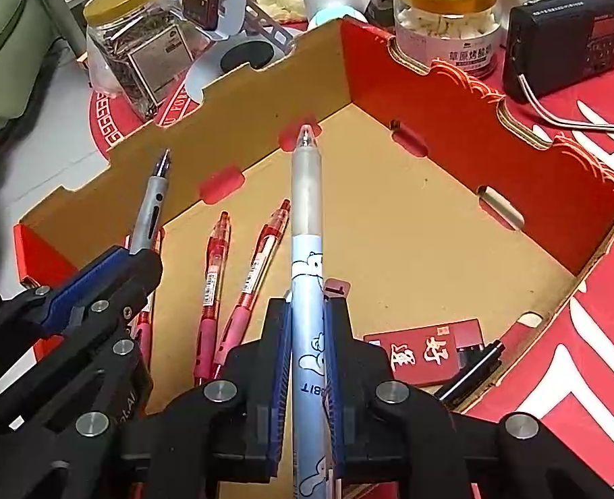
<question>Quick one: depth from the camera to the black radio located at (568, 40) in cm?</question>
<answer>26.7</answer>
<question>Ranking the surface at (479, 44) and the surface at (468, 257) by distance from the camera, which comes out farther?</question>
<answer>surface at (479, 44)</answer>
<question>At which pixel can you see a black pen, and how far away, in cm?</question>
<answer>(473, 367), 20.5 cm</answer>
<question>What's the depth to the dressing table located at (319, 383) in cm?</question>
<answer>not found</answer>
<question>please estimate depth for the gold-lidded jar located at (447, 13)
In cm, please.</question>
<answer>28.8</answer>
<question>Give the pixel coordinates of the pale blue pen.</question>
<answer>(308, 215)</answer>
